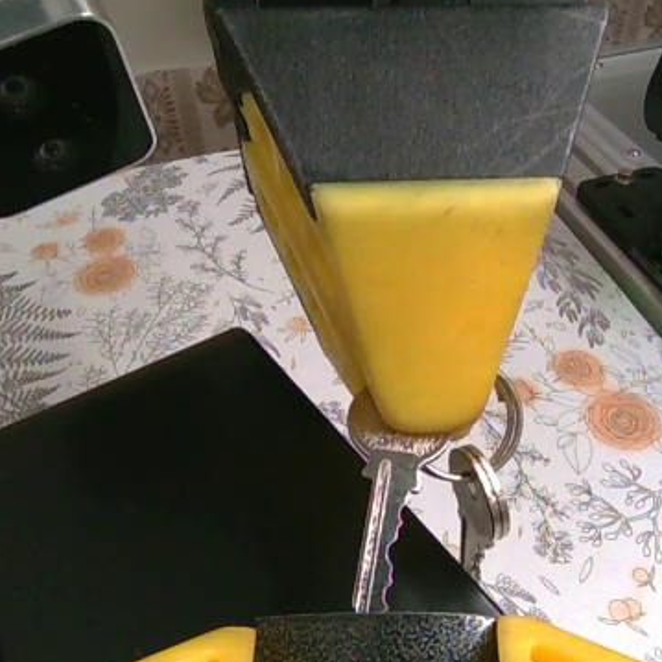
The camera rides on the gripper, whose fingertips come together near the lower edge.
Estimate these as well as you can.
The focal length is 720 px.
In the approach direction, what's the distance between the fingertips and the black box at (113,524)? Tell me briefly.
1.5 inches from the fingertips.
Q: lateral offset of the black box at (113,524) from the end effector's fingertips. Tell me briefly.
About 1.8 inches left, I think.
